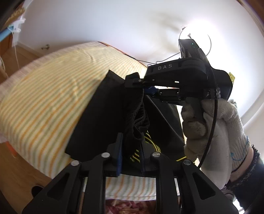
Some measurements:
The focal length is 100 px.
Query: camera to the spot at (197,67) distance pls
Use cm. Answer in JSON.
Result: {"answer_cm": 7.0}
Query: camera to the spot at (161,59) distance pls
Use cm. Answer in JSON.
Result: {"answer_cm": 56.0}
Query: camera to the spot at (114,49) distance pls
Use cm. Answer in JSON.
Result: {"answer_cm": 46.9}
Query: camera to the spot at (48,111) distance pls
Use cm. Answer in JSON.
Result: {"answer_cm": 11.8}
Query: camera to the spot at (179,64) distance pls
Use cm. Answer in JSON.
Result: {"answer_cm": 8.4}
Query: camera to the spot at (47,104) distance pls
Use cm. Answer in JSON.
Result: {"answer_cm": 12.3}
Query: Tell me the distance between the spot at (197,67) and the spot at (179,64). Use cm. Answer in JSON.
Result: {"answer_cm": 1.9}
